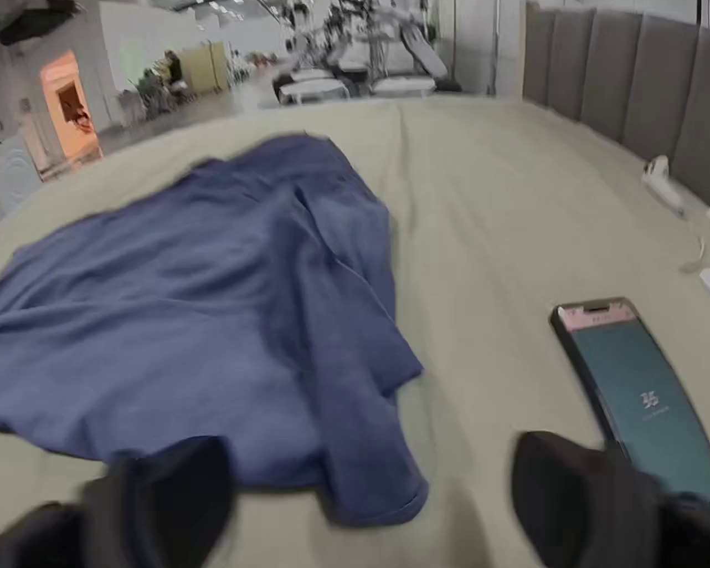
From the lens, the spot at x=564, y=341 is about 0.169 m away.
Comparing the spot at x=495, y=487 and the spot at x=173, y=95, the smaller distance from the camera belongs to the spot at x=495, y=487.
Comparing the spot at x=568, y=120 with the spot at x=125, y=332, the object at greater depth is the spot at x=568, y=120.
